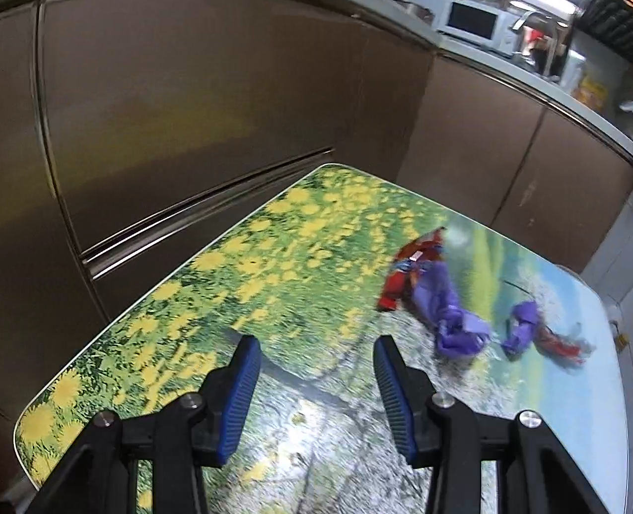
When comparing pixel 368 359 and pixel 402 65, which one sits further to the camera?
pixel 402 65

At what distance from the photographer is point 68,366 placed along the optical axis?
176 millimetres

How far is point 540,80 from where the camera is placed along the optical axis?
0.69 m

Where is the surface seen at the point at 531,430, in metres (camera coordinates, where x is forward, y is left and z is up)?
(0.056, -0.057, -0.046)

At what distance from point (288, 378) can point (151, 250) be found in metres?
0.29

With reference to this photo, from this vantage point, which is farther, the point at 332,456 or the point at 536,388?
the point at 536,388

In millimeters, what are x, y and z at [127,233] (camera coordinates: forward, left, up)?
(344, 247, 32)

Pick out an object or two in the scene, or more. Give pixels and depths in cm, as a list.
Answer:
- flower-print table [203, 305]: 25.5 cm

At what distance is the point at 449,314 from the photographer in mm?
256

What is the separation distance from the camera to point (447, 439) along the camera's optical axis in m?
0.06

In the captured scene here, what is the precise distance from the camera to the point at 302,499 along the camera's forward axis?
5.87 inches

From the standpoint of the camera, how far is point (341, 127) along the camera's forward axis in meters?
0.66

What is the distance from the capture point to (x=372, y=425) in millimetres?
198

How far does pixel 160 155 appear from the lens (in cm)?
33.0

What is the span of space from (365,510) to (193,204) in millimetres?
422

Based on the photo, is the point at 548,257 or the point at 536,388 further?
the point at 548,257

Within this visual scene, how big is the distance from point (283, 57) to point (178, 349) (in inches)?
16.75

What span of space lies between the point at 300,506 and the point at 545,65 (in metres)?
1.74
